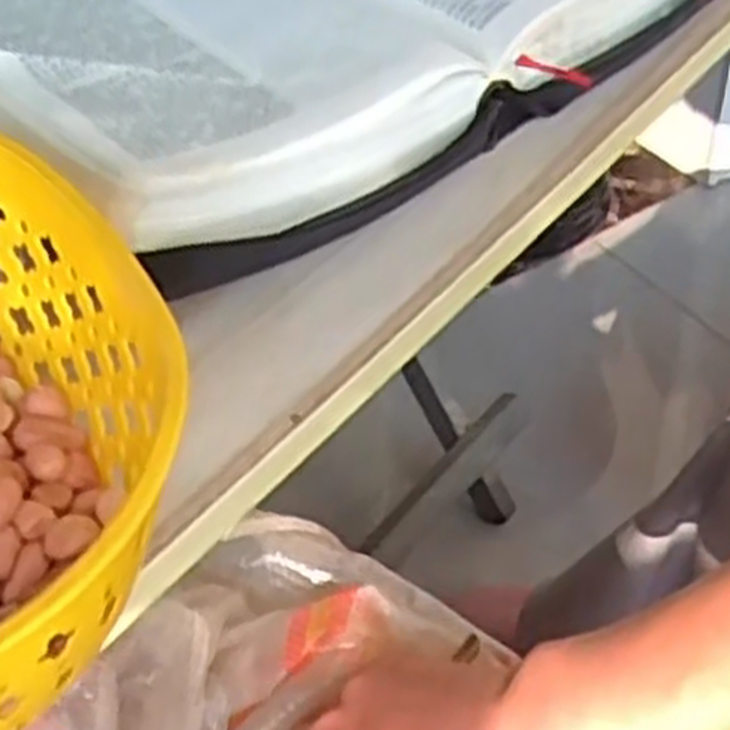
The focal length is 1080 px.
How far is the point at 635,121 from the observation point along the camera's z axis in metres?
0.420

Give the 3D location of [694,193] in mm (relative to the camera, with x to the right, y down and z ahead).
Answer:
(361, -188, 1188)

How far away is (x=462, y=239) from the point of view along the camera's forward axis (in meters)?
0.386

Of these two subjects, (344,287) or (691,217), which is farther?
(691,217)

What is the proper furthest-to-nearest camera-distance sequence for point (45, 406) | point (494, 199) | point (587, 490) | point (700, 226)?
point (587, 490) > point (700, 226) > point (494, 199) > point (45, 406)

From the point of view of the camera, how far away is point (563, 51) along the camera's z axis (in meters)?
0.421

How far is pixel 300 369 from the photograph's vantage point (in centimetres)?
34.3

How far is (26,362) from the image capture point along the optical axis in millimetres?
316

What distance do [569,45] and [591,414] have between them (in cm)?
86.3

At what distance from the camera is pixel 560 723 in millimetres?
360

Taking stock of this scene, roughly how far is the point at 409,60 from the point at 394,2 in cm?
5.3

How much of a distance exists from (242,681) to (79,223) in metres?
0.240

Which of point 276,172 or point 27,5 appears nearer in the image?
point 276,172

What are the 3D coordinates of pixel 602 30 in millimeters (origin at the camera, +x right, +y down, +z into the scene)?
(94, -133, 430)

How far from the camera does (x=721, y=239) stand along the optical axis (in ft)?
3.815

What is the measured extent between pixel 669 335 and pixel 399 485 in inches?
13.04

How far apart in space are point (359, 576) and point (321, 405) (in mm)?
175

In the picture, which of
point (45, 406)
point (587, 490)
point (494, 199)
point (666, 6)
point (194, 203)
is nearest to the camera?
point (45, 406)

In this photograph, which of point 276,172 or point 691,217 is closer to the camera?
point 276,172

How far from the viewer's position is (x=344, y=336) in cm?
35.3

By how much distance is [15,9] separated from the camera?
41.0 centimetres

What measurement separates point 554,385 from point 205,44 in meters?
0.866

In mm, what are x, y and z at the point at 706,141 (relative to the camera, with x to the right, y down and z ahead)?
(361, -237, 1146)
